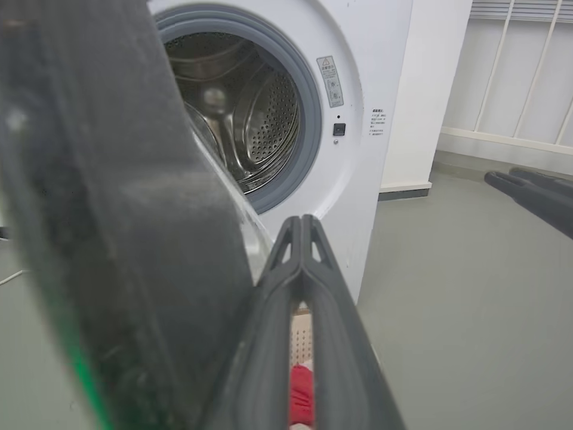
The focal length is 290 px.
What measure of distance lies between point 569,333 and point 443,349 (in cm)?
36.0

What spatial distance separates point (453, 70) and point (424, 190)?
533 mm

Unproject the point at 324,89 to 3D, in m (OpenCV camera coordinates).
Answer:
(0.062, -0.208, 0.479)

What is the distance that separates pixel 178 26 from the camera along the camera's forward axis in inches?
15.39

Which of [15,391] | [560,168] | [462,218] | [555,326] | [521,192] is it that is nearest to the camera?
[521,192]

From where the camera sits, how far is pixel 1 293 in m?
0.822

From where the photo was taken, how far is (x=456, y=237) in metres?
1.055

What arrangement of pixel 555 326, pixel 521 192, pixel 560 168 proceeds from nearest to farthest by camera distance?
pixel 521 192, pixel 555 326, pixel 560 168

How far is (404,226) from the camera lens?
1.117 metres

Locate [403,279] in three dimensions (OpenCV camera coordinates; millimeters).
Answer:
(352, 194, 868)

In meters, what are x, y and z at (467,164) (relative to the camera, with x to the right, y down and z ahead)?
(1.070, -0.298, 1.656)

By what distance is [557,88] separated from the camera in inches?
51.48

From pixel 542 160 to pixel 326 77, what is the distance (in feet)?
5.524

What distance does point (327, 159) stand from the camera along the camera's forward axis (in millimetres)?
544

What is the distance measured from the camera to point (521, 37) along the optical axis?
52.03 inches

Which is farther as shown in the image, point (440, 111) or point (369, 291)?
point (440, 111)

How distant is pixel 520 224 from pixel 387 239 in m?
0.608

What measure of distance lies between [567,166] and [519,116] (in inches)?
14.31

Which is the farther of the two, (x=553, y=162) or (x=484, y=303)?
(x=553, y=162)

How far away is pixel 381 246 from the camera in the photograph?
3.288 ft

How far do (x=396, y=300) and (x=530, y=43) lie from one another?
1.502 m

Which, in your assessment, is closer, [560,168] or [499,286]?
[499,286]

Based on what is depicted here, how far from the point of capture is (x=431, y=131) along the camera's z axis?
4.010 ft
